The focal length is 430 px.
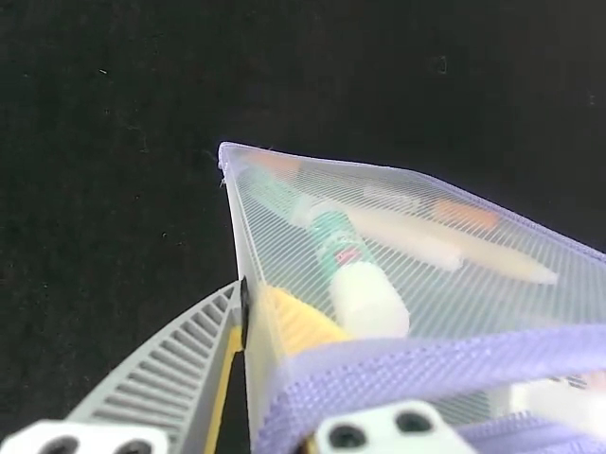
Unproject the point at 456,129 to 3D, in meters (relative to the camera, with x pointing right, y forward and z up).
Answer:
(0.128, 0.356, 0.082)

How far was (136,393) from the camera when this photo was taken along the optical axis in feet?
0.285

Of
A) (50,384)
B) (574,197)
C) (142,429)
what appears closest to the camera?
(142,429)

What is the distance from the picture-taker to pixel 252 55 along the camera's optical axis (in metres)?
0.320

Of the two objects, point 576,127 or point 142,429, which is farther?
point 576,127

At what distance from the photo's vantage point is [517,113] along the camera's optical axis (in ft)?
1.220

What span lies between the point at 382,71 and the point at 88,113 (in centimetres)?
22.0

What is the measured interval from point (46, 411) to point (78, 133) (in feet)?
0.591

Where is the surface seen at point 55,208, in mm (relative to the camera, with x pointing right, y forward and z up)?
(-161, 279, 12)

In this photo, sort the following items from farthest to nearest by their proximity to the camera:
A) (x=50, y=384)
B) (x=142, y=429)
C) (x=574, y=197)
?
(x=574, y=197)
(x=50, y=384)
(x=142, y=429)

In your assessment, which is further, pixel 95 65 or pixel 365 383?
pixel 95 65

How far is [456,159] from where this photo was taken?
35.5 cm

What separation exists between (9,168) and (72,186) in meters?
0.040

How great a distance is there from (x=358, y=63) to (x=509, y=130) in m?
0.144

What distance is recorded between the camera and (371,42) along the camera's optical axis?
34.4 cm

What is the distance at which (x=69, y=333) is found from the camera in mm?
277

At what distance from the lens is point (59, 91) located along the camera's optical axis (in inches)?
11.28

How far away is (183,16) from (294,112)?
104 mm

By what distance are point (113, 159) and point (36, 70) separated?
7.7cm

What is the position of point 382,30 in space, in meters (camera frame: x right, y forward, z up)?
(0.064, 0.347, 0.159)

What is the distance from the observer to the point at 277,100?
1.057 feet

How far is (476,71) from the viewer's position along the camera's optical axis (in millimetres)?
364

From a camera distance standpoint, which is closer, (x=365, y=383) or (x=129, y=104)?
(x=365, y=383)
